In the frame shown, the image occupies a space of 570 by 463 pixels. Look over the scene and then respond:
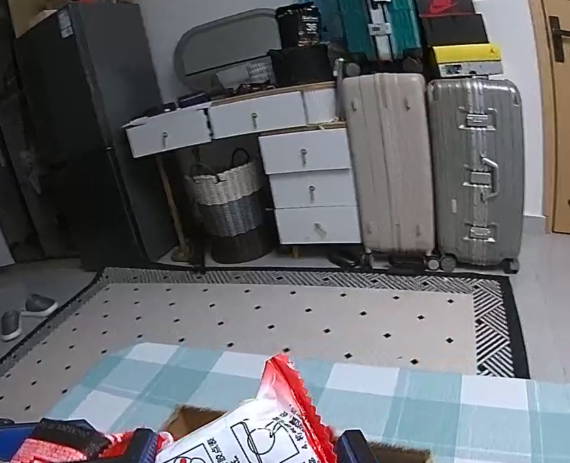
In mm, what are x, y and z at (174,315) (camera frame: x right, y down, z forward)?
(-428, 319, 1562)

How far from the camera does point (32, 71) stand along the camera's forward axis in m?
1.742

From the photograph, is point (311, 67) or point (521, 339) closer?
point (521, 339)

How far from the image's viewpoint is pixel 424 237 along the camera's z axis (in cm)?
157.6

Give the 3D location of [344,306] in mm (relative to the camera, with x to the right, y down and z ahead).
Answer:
(211, 256, 1439)

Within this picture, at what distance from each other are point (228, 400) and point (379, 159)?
1277 millimetres

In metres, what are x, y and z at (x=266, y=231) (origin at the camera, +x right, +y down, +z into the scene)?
(-0.083, 0.001, 1.930)

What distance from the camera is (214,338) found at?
1.368 meters

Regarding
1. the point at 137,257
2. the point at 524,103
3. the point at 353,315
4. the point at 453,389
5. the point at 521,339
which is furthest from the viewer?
the point at 137,257

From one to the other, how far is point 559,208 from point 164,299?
6.271 feet

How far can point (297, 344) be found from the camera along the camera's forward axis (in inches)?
49.75

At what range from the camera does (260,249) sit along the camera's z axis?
1926 mm

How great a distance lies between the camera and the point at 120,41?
5.990ft

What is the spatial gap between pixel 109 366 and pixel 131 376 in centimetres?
4.8

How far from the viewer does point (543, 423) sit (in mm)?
317

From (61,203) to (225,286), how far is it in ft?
3.730

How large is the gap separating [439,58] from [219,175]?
101.5 cm

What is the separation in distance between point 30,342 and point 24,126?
1.228 m

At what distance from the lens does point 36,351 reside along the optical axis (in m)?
1.466

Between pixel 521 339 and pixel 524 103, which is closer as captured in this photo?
pixel 521 339

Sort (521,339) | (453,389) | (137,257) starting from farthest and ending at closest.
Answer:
(137,257)
(521,339)
(453,389)

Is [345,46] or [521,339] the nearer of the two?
[521,339]

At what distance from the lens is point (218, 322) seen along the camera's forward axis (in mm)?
1464
